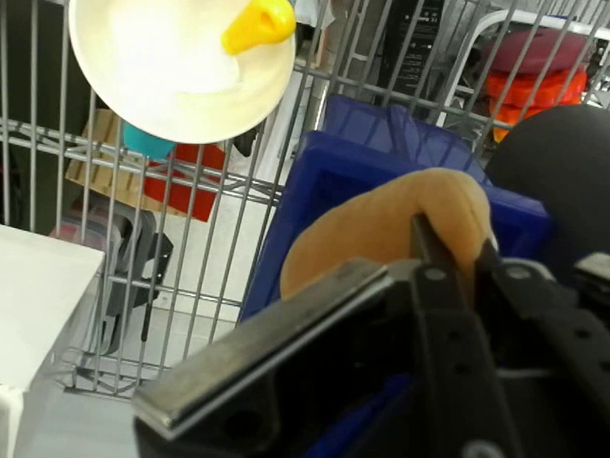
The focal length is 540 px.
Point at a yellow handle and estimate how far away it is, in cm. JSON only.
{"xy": [265, 23], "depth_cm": 28.5}
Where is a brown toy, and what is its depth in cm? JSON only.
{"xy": [360, 231], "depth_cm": 17.8}
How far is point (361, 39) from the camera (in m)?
0.906
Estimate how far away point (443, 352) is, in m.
0.093
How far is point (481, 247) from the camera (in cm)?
14.4
